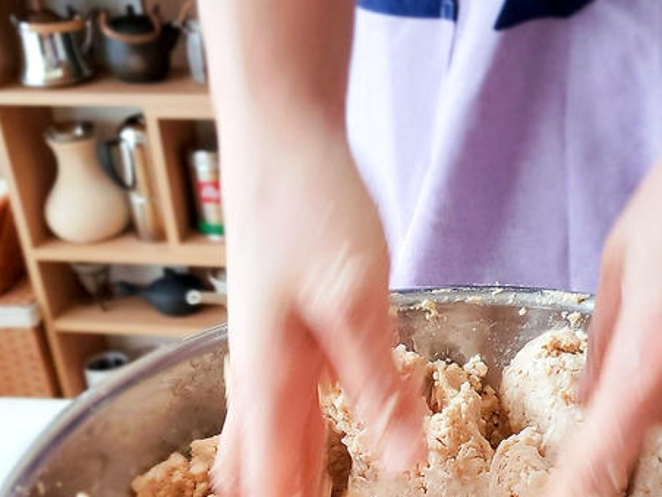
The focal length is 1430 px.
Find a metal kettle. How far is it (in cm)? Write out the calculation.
Location: (135, 176)
Endpoints: (122, 123), (151, 239)
Size in pixels = sqrt((151 - 122)**2 + (239 - 123)**2) = 120 px
True size ~ 23.2 cm
Depth = focal length * true size / size in pixels = 1430 * 23.2 / 120 = 276.5 cm
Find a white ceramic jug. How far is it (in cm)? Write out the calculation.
Location: (82, 188)
Endpoints: (65, 123), (94, 241)
Size in pixels = sqrt((94 - 65)**2 + (241 - 123)**2) = 122 px
True size ~ 23.5 cm
Depth = focal length * true size / size in pixels = 1430 * 23.5 / 122 = 275.5 cm
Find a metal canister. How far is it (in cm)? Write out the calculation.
Location: (207, 191)
Endpoints: (202, 150), (213, 236)
Size in pixels = sqrt((213 - 202)**2 + (236 - 150)**2) = 87 px
True size ~ 16.7 cm
Depth = focal length * true size / size in pixels = 1430 * 16.7 / 87 = 274.5 cm
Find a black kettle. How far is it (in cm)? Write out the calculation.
Location: (167, 292)
Endpoints: (117, 289), (201, 293)
Size in pixels = sqrt((201 - 117)**2 + (293 - 289)**2) = 84 px
True size ~ 16.7 cm
Depth = focal length * true size / size in pixels = 1430 * 16.7 / 84 = 284.3 cm
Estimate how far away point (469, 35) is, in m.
1.723
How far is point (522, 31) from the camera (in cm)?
171.9
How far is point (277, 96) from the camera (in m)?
1.484
